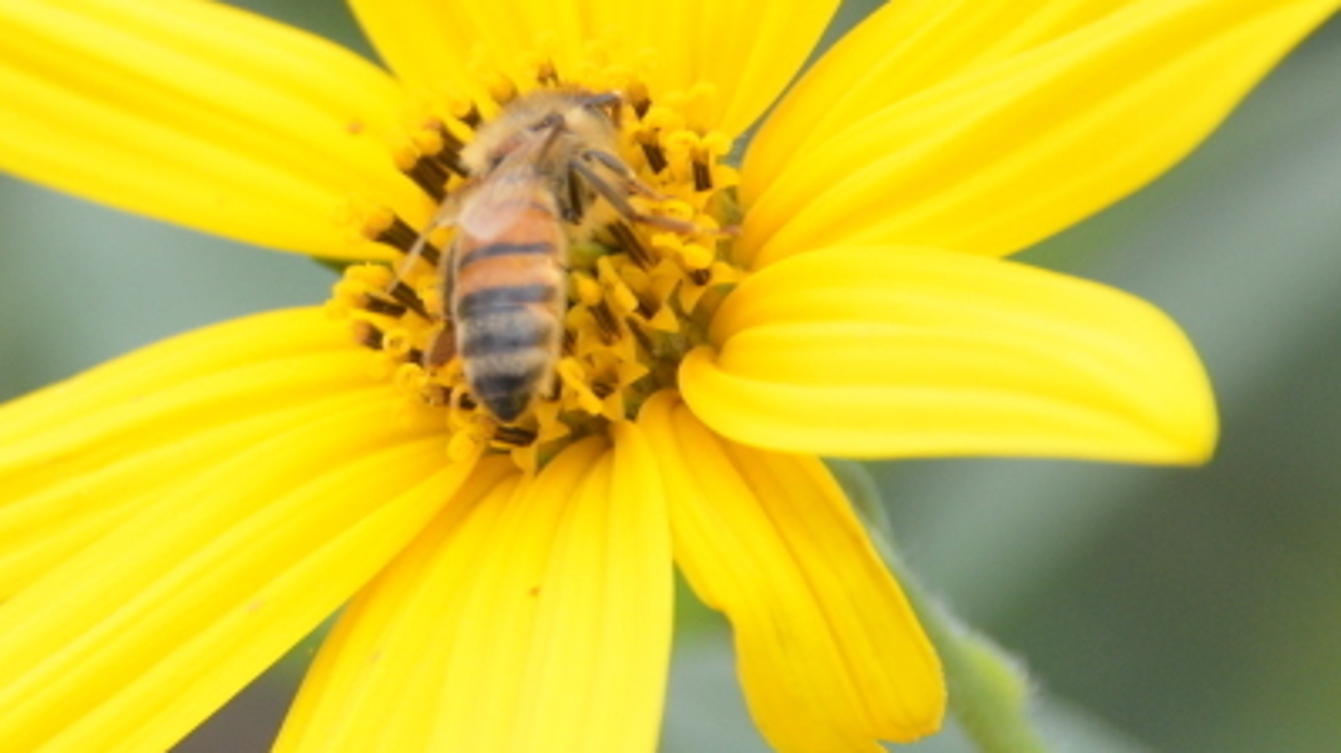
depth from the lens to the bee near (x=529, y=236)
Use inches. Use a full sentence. Relative to the camera, the bee near (x=529, y=236) sits at a depth of 6.7 in.
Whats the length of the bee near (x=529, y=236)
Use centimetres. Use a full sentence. The physical length of the bee near (x=529, y=236) comes to roughly 1.3 cm.
